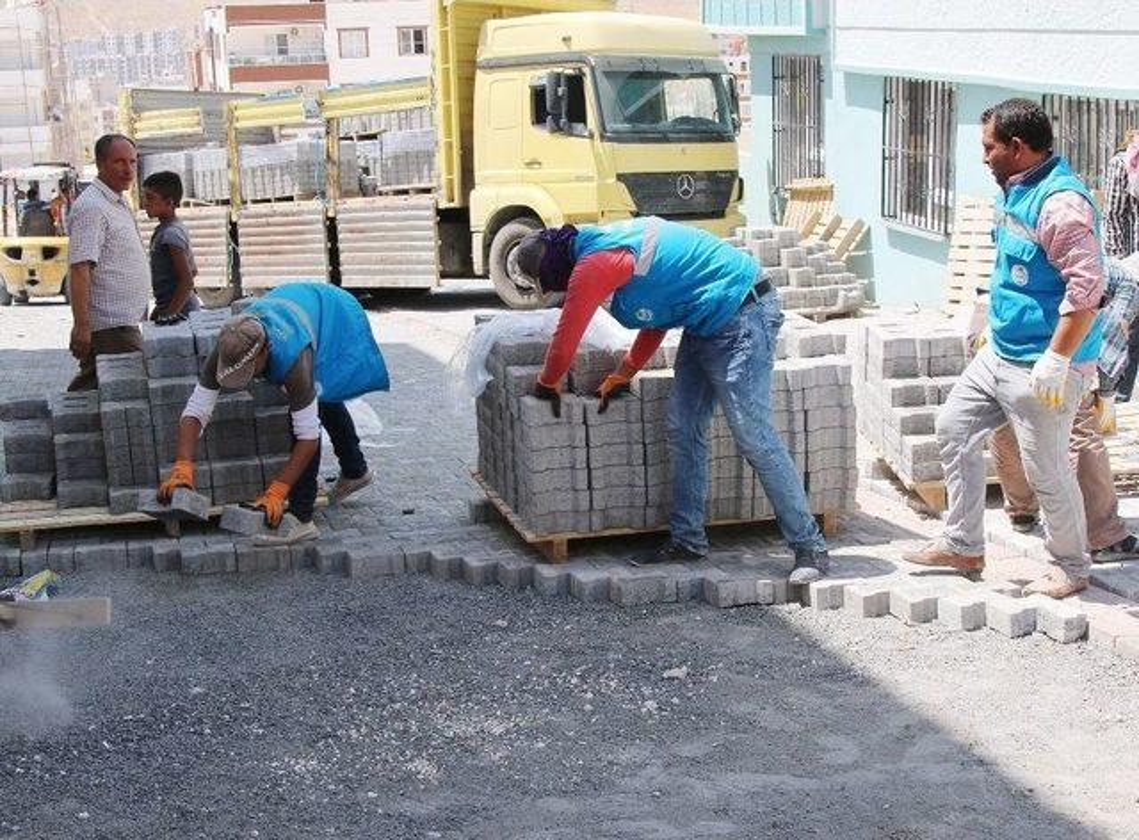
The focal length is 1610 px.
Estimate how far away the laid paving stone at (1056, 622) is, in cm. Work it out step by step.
Opposite edges: (1035, 616), (1088, 628)
Actual size ≈ 21.5 cm
Size in pixels = √((1088 − 1035)² + (628 − 616)²) = 54 px
Depth = focal length × actual size / size in pixels = 1610 × 21.5 / 54 = 641.0 cm
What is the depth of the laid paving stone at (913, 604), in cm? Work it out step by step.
Opposite edges: (889, 605), (937, 605)
Actual size ≈ 19.8 cm
Size in pixels = 937 − 889 = 48 px
Depth = focal length × actual size / size in pixels = 1610 × 19.8 / 48 = 664.1 cm
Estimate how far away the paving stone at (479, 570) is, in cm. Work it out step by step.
Opposite edges: (462, 570), (496, 570)
Actual size ≈ 15.3 cm
Size in pixels = 496 − 462 = 34 px
Depth = focal length × actual size / size in pixels = 1610 × 15.3 / 34 = 724.5 cm
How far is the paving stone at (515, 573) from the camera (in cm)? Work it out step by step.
Opposite edges: (497, 573), (533, 573)
Actual size ≈ 16.0 cm
Size in pixels = 533 − 497 = 36 px
Depth = focal length × actual size / size in pixels = 1610 × 16.0 / 36 = 715.6 cm
